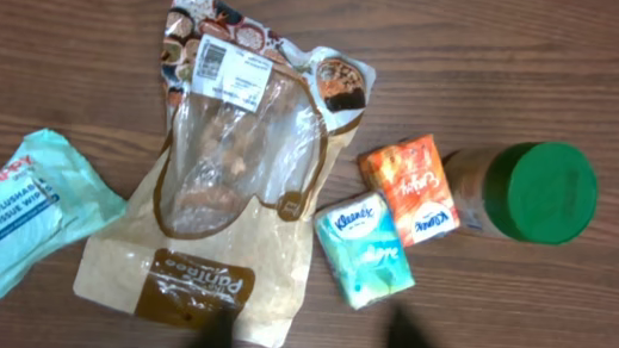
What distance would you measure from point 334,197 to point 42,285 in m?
0.219

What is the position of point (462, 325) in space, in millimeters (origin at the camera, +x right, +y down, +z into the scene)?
(129, 129, 327)

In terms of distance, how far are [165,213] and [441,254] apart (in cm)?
22.1

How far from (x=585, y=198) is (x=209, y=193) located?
24.2cm

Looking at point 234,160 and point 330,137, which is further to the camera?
point 330,137

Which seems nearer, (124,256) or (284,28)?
(124,256)

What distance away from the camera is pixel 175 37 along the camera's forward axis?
25.5 cm

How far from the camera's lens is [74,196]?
242mm

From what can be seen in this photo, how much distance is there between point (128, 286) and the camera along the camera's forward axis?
0.839 feet

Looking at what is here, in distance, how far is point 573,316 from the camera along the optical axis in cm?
35.1

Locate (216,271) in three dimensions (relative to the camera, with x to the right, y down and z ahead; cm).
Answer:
(-6.3, 6.5, 25.6)

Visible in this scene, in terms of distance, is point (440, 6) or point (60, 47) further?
point (440, 6)

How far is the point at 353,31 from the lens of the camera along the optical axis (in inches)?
12.13

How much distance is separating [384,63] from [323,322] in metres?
0.211

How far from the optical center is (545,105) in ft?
1.132

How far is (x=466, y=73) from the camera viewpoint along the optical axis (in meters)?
0.329

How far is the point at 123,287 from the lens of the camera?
10.09 inches
